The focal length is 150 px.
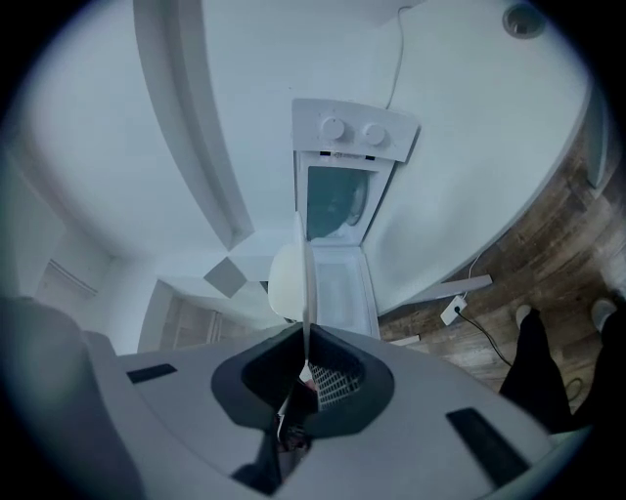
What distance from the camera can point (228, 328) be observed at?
2.823m

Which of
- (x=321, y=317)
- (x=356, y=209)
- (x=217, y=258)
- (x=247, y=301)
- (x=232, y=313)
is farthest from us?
(x=232, y=313)

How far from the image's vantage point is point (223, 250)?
2.751 feet

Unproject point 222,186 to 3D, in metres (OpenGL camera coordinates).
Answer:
(-0.461, 0.327, -0.651)

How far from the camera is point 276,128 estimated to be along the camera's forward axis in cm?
46.6

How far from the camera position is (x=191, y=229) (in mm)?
674

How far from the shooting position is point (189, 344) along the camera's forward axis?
74.04 inches

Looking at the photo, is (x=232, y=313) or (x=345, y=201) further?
(x=232, y=313)

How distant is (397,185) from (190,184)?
2.461 feet

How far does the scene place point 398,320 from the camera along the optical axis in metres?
1.332

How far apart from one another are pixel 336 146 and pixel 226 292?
1.152 m

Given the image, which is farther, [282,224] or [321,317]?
[282,224]

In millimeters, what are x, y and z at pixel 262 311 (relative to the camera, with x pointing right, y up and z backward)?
(-788, -958, -2154)

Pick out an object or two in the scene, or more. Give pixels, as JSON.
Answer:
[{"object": "plate", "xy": [298, 277]}]

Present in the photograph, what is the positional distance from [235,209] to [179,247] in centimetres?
49.4

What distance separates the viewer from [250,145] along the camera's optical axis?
1.680 feet

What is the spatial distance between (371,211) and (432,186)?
0.215 m

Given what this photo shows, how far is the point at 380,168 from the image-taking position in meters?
0.310
